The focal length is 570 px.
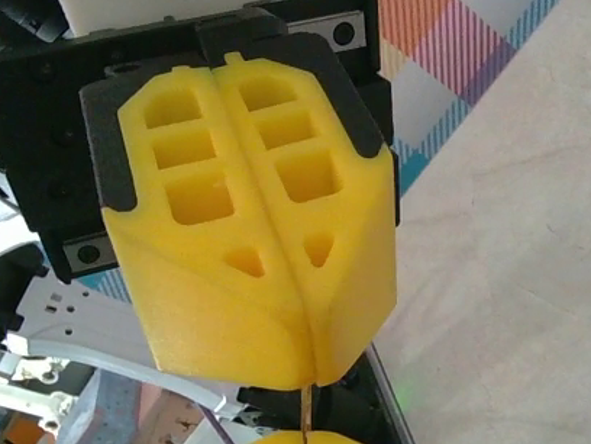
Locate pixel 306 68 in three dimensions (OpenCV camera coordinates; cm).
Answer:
(0.2, -3.0, 11.5)

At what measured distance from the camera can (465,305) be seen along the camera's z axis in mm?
523

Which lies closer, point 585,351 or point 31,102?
point 31,102

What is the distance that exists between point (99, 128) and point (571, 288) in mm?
419

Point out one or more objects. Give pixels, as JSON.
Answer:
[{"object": "key", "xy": [307, 408]}]

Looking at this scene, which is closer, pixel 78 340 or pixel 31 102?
pixel 31 102

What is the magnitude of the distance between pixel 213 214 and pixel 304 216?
17 mm

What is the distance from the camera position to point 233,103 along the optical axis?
0.11 metres

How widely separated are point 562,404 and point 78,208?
0.37m

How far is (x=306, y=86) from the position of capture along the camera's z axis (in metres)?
0.11

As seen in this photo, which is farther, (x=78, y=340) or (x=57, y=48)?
(x=78, y=340)

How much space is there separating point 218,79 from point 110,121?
0.02m

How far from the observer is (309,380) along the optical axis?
3.36 inches

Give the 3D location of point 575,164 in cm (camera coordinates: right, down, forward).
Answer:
(24.3, -4.9, 49.4)

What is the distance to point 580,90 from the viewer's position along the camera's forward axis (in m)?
0.54

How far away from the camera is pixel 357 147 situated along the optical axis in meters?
0.10

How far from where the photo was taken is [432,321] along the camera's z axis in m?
0.55

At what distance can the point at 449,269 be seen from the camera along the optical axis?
0.57m
